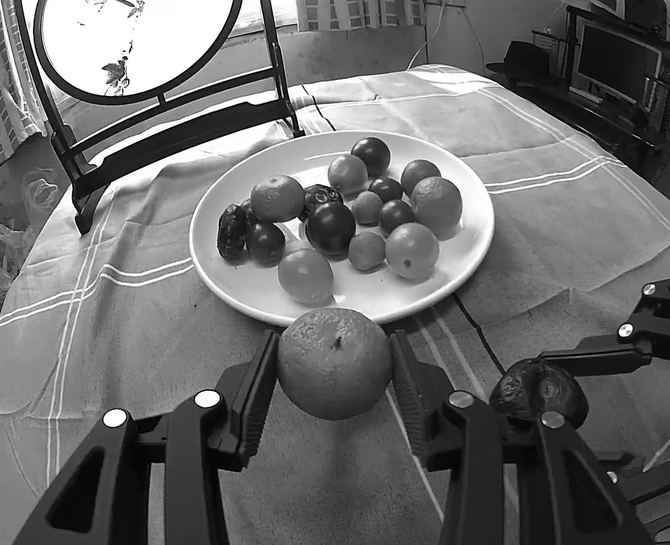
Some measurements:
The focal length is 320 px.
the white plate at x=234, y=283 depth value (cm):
22.4
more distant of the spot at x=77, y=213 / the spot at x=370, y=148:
spot at x=77, y=213
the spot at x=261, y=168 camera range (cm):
32.0
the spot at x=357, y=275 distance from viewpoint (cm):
23.0
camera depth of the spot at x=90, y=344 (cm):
19.4
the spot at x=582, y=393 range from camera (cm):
9.9
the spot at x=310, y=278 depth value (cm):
19.9
